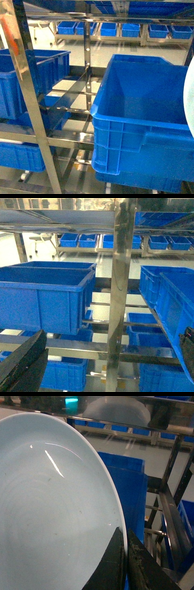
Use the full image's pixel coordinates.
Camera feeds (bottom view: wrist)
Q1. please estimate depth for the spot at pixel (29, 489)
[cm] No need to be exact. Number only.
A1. 14

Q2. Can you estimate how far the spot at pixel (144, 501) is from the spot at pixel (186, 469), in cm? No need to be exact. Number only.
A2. 65

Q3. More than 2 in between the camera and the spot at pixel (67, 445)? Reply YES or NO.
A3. YES

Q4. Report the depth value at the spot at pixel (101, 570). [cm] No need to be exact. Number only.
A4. 7

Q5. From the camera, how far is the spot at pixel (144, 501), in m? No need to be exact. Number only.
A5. 0.43

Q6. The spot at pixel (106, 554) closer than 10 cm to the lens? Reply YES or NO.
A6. YES

